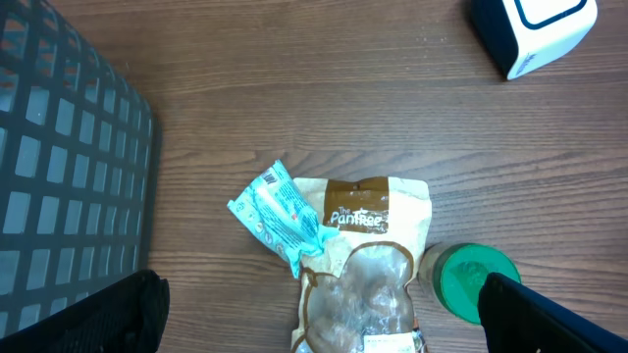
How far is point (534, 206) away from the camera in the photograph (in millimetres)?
348

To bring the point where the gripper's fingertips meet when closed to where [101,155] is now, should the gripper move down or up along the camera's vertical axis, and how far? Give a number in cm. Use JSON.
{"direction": "up", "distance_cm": 5.3}

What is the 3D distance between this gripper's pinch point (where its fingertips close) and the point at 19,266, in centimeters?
20.9

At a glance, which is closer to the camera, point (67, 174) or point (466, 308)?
point (67, 174)

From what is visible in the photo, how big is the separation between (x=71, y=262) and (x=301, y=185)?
0.727ft

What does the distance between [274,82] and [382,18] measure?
0.534 feet

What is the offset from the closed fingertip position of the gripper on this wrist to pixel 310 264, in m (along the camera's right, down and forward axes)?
(-0.004, 0.057, 0.237)

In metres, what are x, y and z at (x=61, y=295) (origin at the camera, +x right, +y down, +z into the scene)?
(-0.184, 0.086, 0.229)

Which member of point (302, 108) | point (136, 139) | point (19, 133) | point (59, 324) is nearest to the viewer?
point (59, 324)

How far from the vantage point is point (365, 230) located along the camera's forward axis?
0.333 meters

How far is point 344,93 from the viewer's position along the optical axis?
0.394 meters

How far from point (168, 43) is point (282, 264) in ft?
1.090

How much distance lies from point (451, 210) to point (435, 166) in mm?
53

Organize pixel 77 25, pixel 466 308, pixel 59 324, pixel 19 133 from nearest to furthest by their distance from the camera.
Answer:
1. pixel 59 324
2. pixel 19 133
3. pixel 466 308
4. pixel 77 25

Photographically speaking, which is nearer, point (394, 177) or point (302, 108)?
point (394, 177)

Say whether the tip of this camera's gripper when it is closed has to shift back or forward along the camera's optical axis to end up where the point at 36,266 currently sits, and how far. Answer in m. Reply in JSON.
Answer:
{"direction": "forward", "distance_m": 0.112}

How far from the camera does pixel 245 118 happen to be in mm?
400

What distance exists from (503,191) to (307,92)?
0.838 ft

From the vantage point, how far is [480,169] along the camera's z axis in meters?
0.361

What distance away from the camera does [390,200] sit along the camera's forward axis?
0.336 meters

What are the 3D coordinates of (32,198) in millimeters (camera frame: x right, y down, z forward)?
(-183, 14, 204)

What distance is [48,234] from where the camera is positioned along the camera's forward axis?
0.217 meters

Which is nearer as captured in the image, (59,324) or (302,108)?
(59,324)

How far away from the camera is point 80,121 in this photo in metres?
0.248

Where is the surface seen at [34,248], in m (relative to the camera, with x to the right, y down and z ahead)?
(-0.183, 0.047, 0.207)

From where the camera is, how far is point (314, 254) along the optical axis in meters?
0.308

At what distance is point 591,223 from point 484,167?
0.123 meters
